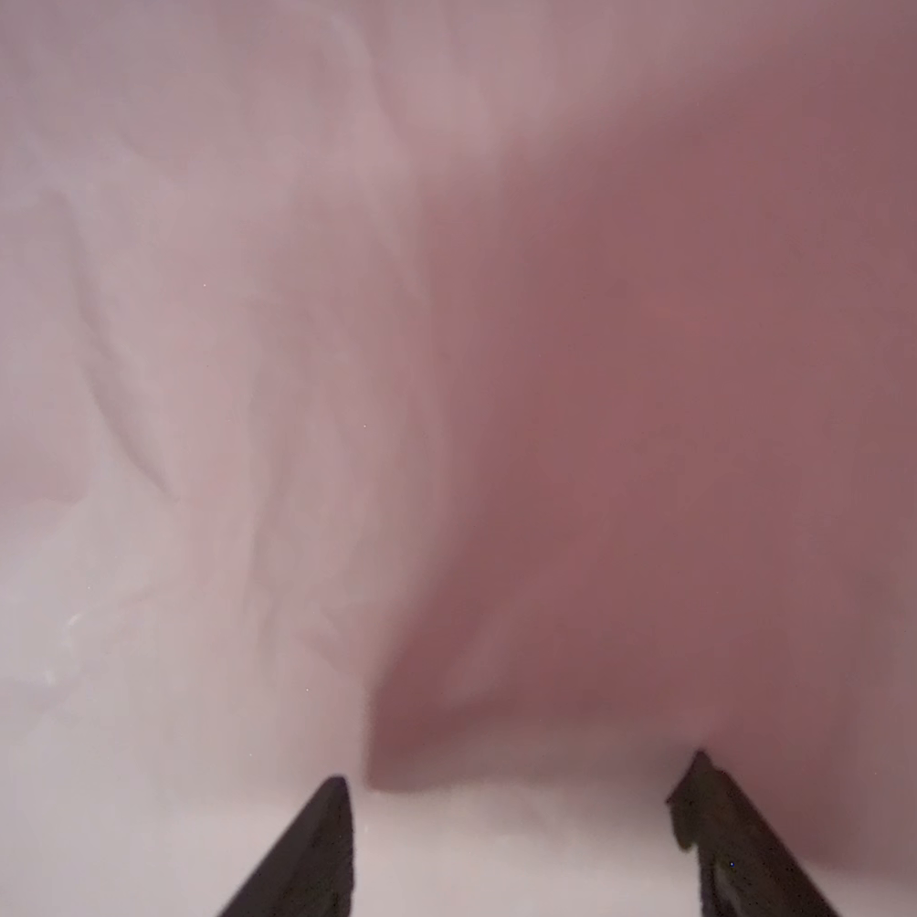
Operator: How much lateral travel brings the tool tip in line with the pink paper sheet at (469, 370)? Give it in centimetres. Use signs: + is right.
Robot: -0.6
Operator: How far does the TCP still need to travel forward to reach the level of the pink paper sheet at (469, 370)? Give it in centimetres.
Robot: 2.1
